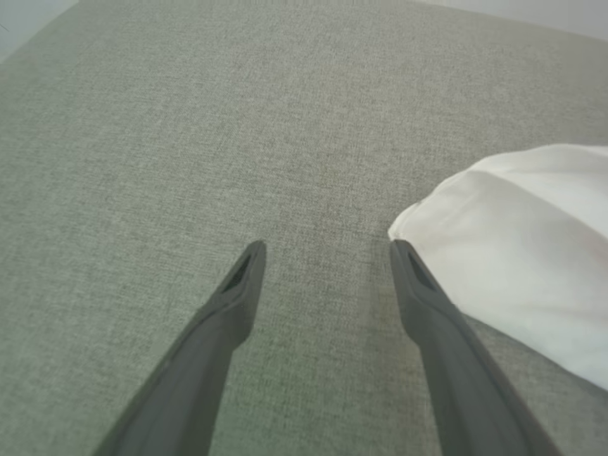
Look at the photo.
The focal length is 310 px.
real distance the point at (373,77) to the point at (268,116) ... 2.8 inches.
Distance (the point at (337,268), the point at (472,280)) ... 2.1 inches.
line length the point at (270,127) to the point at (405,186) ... 3.0 inches.
